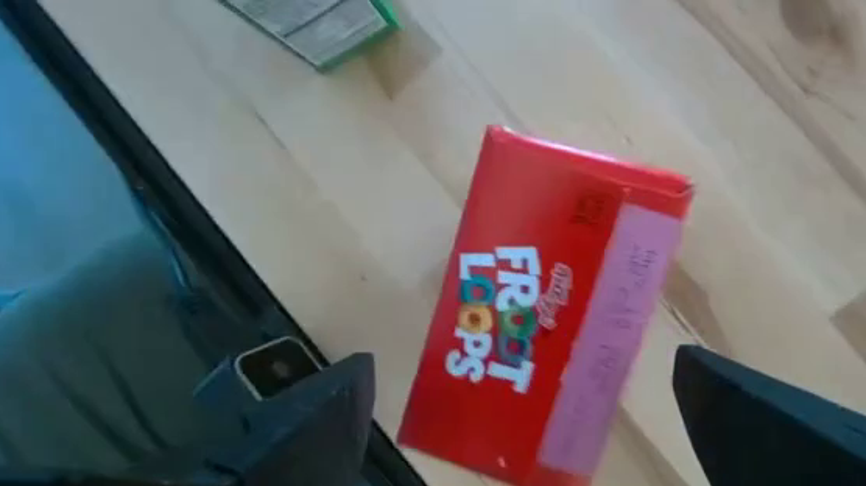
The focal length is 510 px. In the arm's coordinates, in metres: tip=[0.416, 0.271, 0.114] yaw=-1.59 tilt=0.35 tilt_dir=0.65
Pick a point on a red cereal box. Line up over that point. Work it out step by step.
Red cereal box: at (569, 232)
Spot straight below the gripper: (525, 367)
Error right in the image ≈ 0.008 m
Error up in the image ≈ 0.028 m
Image right, in the arm's axes = (cos(yaw), sin(yaw)) = (cos(-1.59), sin(-1.59)) = (-0.019, -1.000)
Image up, in the arm's axes = (-sin(yaw), cos(yaw)) = (1.000, -0.019)
Move = error right · image right + error up · image up = 0.008 · (-0.019, -1.000) + 0.028 · (1.000, -0.019) = (0.028, -0.009) m
New position = tip + move = (0.416, 0.271) + (0.028, -0.009) = (0.444, 0.262) m
Distance to move = √(0.028² + (-0.009)²) = 0.029 m
Lined up before moving (within 0.02 m)? 0.029 ≥ 0.02, so no
